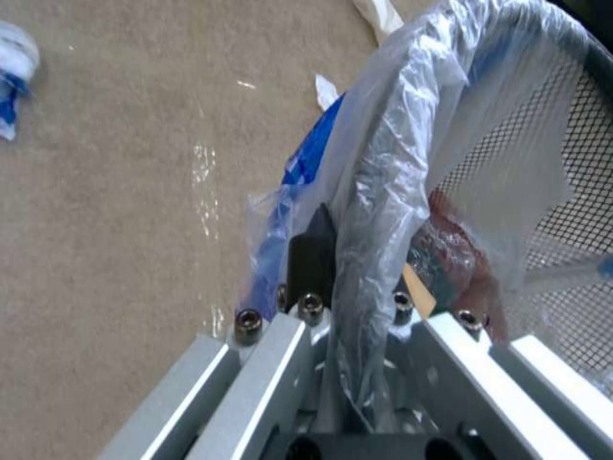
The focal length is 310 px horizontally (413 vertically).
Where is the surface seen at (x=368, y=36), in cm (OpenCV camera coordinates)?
(19.1, -45.5, 98.9)

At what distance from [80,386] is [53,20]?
0.46m

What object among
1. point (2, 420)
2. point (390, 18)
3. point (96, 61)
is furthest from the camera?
point (390, 18)

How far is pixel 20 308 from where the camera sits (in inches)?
15.22

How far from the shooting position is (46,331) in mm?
392

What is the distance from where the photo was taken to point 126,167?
508 mm

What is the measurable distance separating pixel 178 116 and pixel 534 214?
22.35 inches

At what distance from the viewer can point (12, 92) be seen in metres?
0.45

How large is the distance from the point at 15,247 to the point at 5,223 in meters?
0.03

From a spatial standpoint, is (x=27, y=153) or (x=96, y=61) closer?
(x=27, y=153)

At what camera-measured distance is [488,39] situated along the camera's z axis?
0.13 m

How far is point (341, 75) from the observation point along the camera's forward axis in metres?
0.86

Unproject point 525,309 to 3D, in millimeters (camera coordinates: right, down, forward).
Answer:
(143, 40, 206)

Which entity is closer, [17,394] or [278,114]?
[17,394]

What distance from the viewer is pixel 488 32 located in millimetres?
122

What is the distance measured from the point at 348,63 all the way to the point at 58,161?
2.324ft

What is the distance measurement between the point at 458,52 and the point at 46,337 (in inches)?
19.55

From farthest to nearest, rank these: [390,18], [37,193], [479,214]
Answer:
1. [390,18]
2. [37,193]
3. [479,214]

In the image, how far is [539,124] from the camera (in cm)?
15.9

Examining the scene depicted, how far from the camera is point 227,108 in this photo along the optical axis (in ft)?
2.10

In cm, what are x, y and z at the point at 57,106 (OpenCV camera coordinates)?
(-39.6, -14.4, 48.8)

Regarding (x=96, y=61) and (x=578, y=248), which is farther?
(x=96, y=61)

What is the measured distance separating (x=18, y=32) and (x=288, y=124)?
0.46 m
